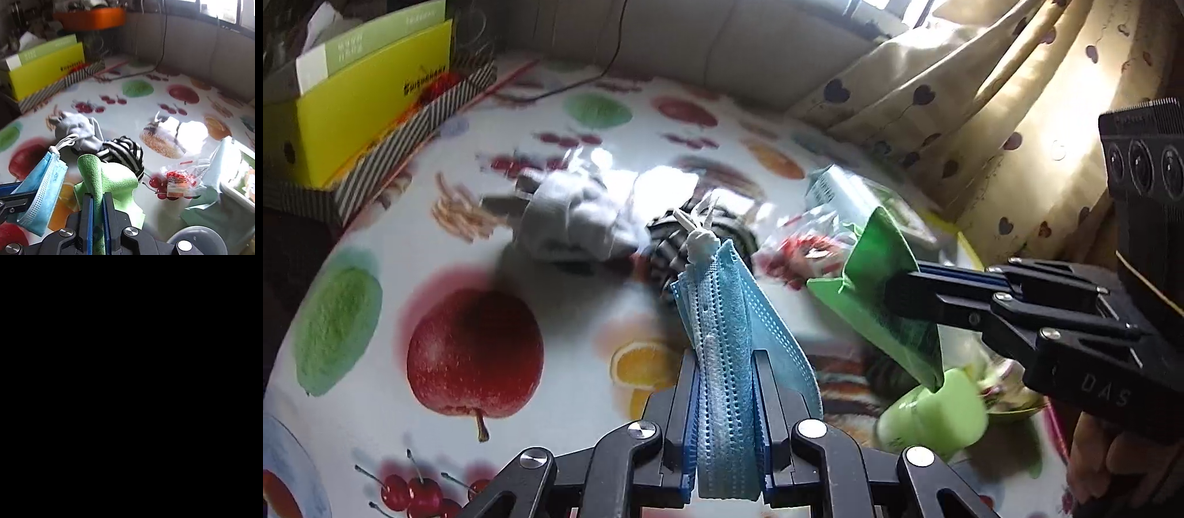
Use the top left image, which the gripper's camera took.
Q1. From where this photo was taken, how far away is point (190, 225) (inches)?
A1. 6.5 in

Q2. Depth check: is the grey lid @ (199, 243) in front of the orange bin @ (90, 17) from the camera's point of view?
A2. yes

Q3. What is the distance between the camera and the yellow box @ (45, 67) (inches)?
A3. 17.9 in

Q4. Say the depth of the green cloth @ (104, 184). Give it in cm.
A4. 11.9 cm

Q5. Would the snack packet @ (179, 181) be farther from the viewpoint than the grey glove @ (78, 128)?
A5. no

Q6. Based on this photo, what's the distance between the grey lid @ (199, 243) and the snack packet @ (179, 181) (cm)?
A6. 9.0 cm

